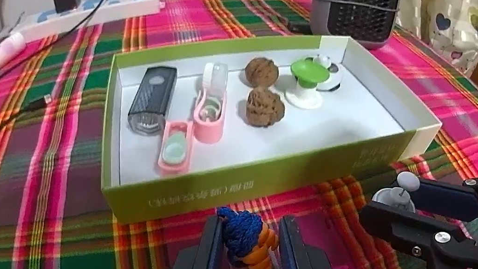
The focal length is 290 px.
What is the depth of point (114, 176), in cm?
15.7
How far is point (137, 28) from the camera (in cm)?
34.1
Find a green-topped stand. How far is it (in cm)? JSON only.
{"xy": [308, 79], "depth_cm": 22.0}
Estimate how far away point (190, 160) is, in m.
0.191
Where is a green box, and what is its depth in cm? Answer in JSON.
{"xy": [250, 193], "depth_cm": 16.6}
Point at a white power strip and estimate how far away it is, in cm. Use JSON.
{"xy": [96, 9], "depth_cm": 34.3}
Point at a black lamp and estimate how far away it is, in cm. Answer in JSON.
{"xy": [151, 100], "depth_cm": 19.4}
